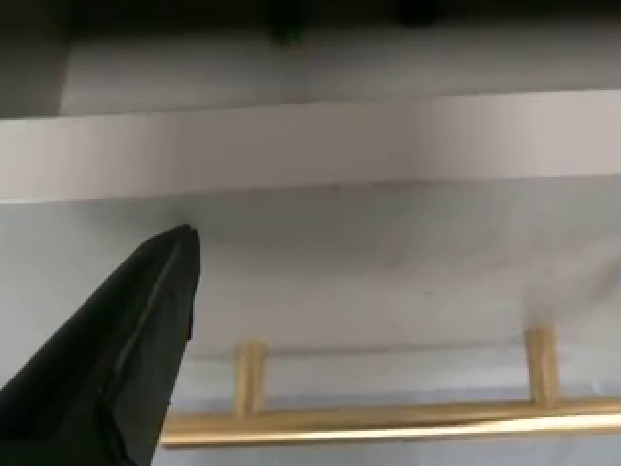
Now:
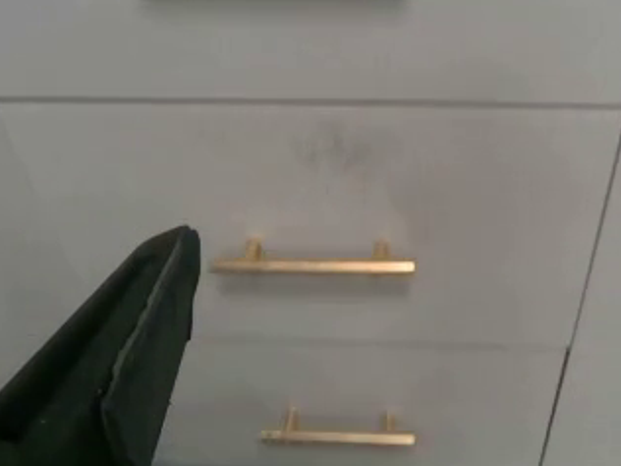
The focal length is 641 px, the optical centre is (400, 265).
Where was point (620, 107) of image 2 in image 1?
out of view
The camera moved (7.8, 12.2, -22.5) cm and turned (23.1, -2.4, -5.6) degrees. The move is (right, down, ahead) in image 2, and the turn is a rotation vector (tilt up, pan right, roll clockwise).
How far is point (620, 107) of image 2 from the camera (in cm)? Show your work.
In image 1: out of view, so can't triangulate
Depth by eye ≈ 35.5 cm
